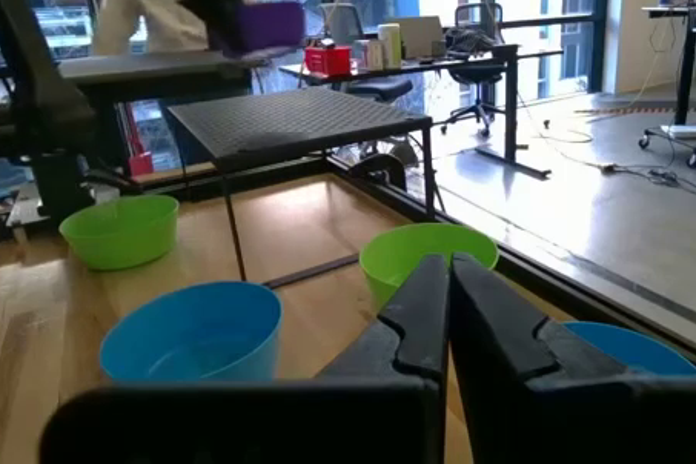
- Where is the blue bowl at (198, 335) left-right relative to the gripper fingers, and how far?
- Left 174 mm
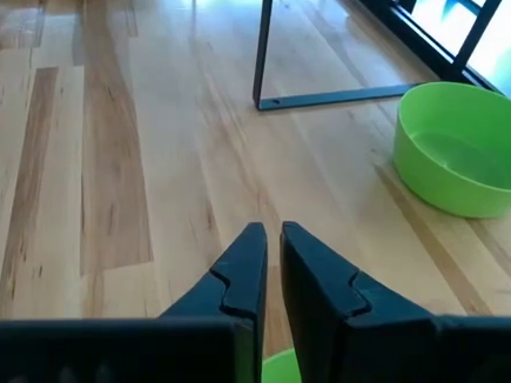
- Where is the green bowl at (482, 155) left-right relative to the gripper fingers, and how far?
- Right 197 mm
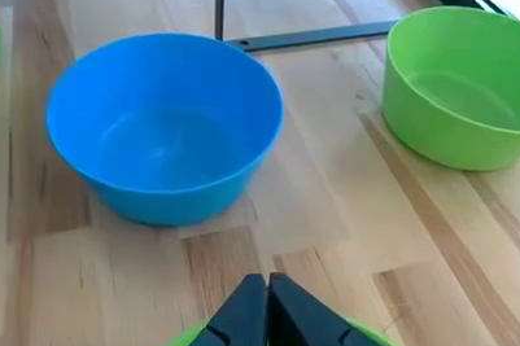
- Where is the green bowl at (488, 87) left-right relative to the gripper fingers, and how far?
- Right 174 mm
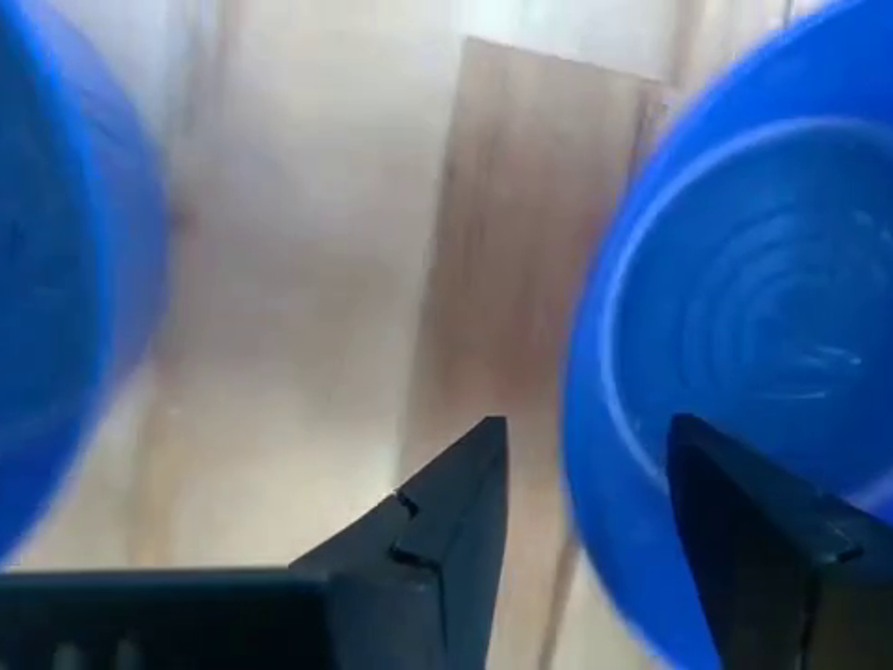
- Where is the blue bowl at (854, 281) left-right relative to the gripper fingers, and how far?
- Right 50 mm
